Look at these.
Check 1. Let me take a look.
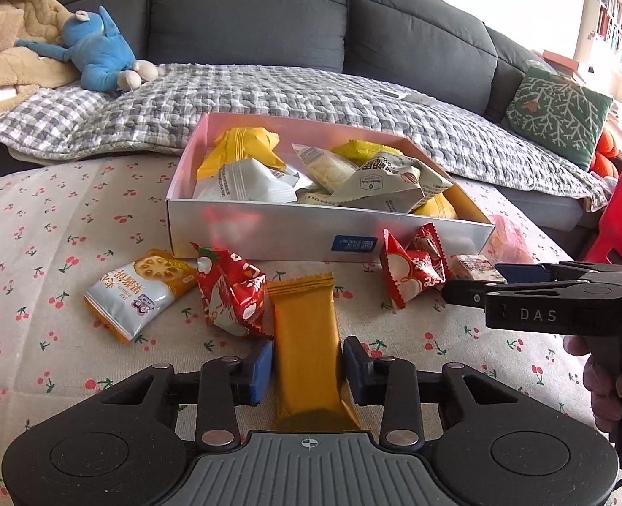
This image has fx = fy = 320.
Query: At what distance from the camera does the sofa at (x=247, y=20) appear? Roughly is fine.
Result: 65 centimeters
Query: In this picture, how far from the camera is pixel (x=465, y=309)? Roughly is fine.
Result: 21 centimeters
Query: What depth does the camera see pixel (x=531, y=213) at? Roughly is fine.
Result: 54 centimeters
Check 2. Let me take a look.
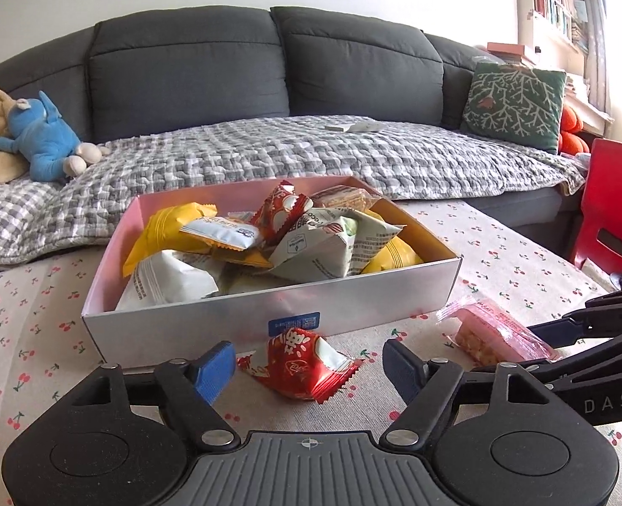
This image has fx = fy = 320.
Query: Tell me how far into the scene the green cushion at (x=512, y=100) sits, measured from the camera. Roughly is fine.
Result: 82 centimeters
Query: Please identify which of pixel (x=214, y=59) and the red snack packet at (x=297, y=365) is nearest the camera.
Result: The red snack packet at (x=297, y=365)
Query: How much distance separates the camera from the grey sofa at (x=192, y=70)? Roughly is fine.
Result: 69 centimeters
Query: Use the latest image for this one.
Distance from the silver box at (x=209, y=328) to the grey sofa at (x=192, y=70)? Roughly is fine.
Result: 78 centimeters
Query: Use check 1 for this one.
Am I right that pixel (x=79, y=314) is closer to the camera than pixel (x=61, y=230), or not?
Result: Yep
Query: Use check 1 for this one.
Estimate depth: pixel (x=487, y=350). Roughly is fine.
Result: 18 centimeters
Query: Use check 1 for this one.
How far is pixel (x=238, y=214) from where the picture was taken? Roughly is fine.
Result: 19 centimeters
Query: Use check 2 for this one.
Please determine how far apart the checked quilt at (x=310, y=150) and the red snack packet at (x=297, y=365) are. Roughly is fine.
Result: 33 centimeters
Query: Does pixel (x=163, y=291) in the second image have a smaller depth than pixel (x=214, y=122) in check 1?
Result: Yep
